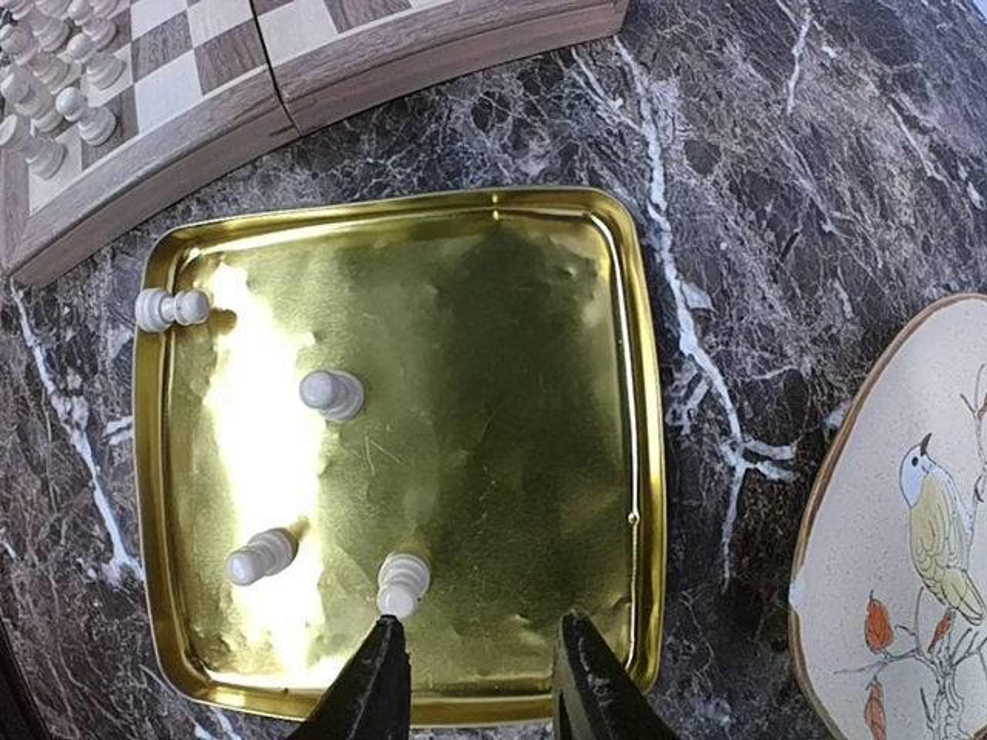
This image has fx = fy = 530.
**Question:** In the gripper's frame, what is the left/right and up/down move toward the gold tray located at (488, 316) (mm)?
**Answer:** right: 2 mm, then up: 29 mm

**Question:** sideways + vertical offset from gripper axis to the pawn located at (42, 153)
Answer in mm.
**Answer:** left: 179 mm, then up: 102 mm

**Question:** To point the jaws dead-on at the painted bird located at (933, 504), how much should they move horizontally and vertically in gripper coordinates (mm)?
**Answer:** right: 181 mm, then down: 27 mm

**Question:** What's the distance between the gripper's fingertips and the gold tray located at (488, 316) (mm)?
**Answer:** roughly 105 mm

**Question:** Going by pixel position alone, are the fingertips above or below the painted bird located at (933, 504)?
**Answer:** below

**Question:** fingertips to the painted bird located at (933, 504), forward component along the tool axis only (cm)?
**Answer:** roughly 5.3 cm

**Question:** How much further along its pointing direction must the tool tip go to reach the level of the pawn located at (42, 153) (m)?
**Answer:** roughly 0.112 m

